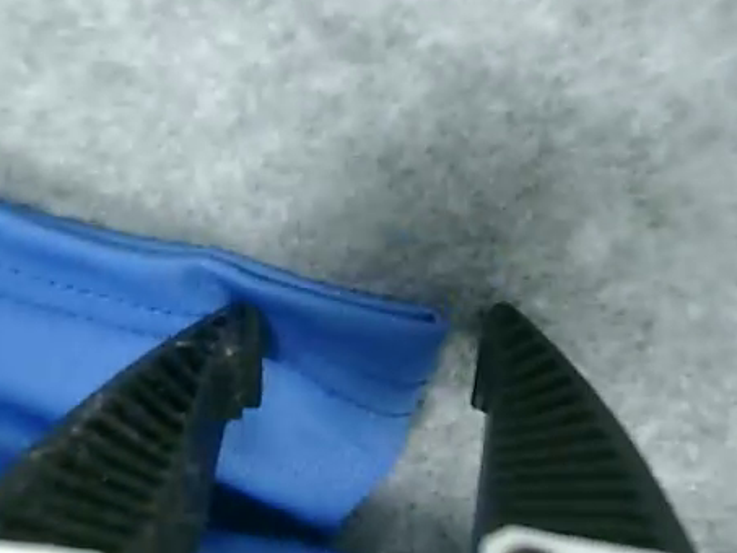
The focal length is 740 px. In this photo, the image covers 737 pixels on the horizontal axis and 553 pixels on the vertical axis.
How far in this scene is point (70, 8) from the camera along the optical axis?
0.089 metres

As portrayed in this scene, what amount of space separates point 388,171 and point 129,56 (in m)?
0.038

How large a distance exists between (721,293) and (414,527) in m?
0.077

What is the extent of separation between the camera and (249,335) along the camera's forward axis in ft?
0.392

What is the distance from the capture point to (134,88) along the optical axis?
0.315 feet

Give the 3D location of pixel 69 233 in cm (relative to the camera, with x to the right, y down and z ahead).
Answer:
(-4.6, -0.6, 11.0)

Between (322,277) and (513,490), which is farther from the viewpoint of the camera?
(322,277)

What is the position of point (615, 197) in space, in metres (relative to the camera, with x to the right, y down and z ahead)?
(0.035, -0.011, 0.107)

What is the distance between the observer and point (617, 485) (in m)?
0.092

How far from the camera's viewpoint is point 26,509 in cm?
8.4

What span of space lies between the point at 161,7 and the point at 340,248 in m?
0.044

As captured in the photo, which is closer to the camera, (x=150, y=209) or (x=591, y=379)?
(x=150, y=209)

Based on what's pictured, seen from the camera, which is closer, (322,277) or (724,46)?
(724,46)

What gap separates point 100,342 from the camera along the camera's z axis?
12.9cm

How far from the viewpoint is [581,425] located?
10.1 cm

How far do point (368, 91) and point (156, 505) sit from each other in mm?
58

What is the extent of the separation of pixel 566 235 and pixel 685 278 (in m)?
0.020

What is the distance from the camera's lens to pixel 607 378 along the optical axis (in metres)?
0.130

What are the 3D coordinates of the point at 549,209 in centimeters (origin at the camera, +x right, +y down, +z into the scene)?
(2.6, -1.0, 10.8)

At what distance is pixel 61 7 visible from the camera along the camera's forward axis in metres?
0.089
